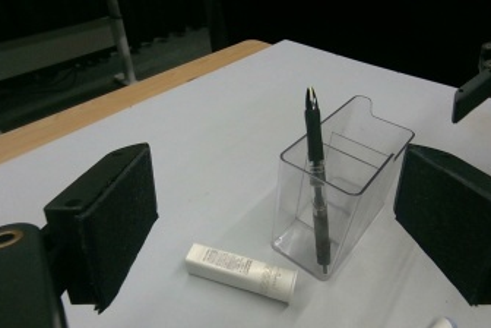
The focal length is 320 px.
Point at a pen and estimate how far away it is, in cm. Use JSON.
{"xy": [311, 109], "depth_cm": 23.0}
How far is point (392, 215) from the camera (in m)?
0.318
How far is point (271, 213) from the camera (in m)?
0.317
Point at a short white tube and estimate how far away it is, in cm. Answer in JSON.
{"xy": [212, 264], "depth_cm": 24.7}
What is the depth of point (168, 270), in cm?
26.5
